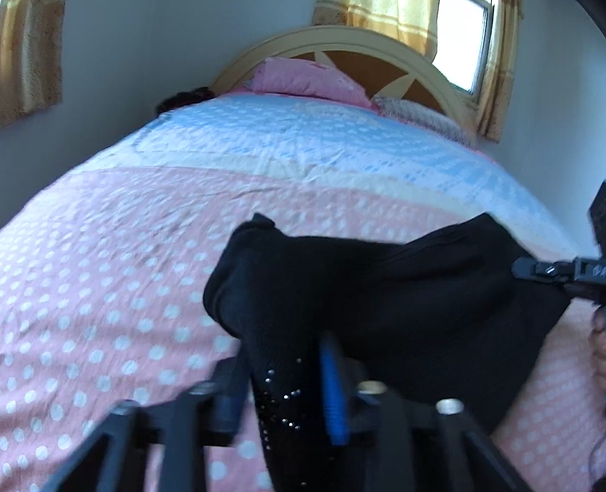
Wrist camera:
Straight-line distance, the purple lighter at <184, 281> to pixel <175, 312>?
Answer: Not found
